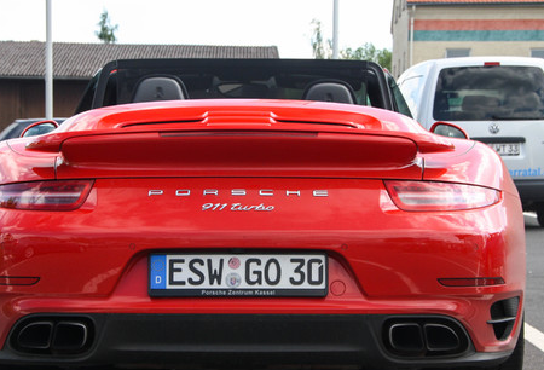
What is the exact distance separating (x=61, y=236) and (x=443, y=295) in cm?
124

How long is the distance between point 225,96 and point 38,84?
3598 centimetres

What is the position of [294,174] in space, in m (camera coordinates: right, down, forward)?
(0.07, -0.03, 3.13)

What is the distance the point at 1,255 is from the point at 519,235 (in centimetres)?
175

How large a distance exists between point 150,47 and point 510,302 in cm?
4301

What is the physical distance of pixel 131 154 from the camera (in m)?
3.12

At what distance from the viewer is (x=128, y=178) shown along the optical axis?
10.2 feet

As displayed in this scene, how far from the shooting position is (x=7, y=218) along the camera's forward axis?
3.12m

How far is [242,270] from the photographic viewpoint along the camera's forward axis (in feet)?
10.0

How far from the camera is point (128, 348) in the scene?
3.05m

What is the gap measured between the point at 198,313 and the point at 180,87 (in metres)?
1.78

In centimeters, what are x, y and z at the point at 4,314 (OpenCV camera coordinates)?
(-88, 42, 312)

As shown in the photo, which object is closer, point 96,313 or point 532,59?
point 96,313

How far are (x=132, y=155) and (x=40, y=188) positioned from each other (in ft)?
1.07

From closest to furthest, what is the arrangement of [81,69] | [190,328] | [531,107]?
[190,328] → [531,107] → [81,69]

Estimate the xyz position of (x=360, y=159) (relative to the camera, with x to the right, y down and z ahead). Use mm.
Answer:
(289, -84, 3152)

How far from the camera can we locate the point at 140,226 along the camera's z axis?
9.97 feet

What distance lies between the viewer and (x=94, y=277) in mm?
3040

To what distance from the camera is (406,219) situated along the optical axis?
309 cm

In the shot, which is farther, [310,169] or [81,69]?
[81,69]

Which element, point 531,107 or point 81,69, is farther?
point 81,69

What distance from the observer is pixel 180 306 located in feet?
9.93

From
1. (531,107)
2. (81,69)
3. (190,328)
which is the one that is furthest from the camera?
(81,69)
